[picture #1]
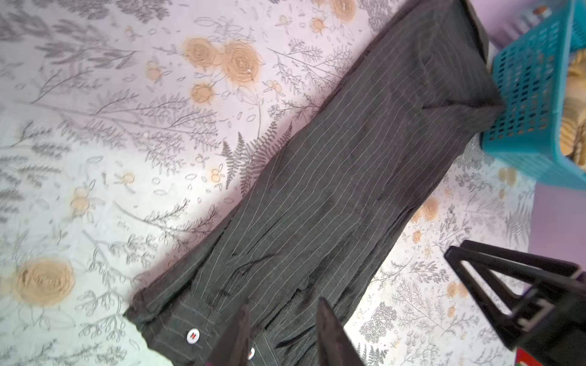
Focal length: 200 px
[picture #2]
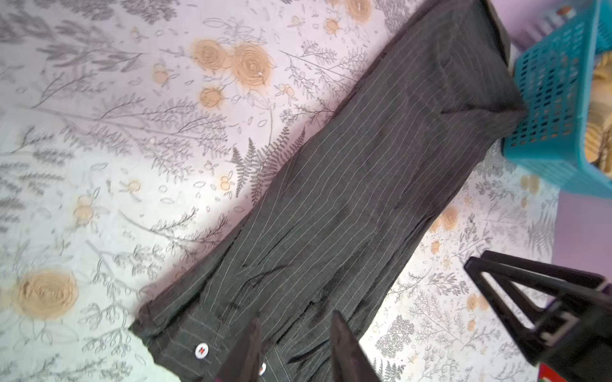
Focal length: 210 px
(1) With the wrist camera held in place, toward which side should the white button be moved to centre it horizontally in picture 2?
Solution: right
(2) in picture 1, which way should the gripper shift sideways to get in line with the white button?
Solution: left
